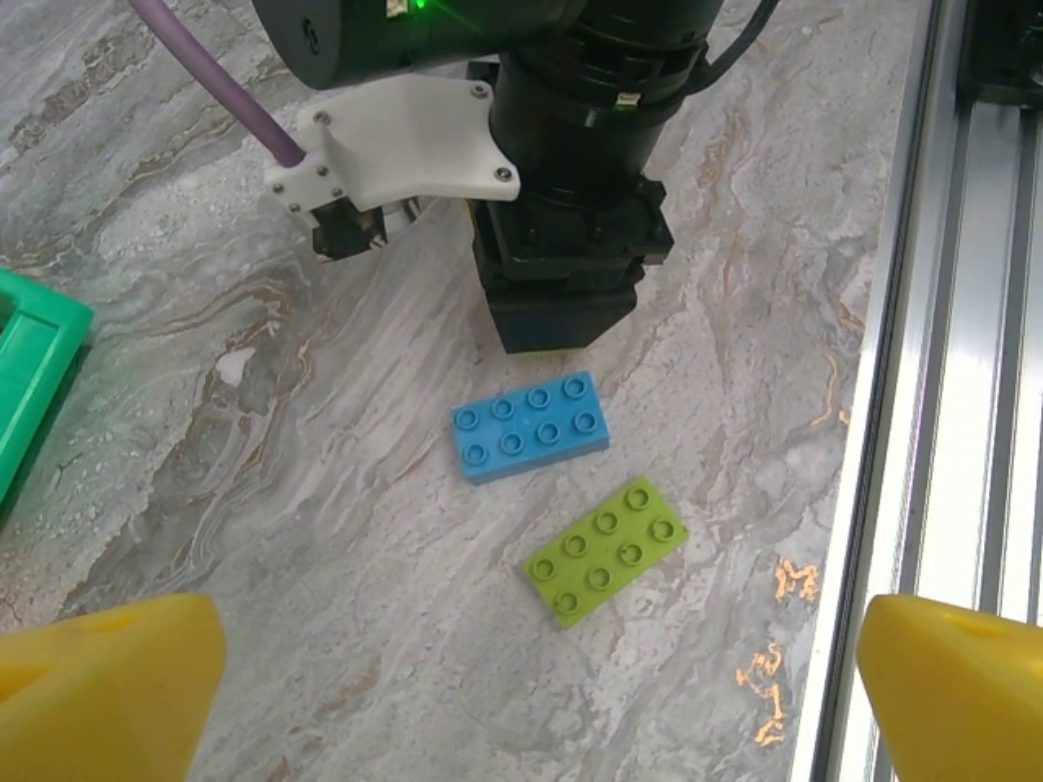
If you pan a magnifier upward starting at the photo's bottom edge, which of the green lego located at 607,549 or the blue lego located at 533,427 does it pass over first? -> the green lego
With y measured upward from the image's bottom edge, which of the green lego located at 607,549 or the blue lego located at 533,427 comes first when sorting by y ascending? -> the green lego
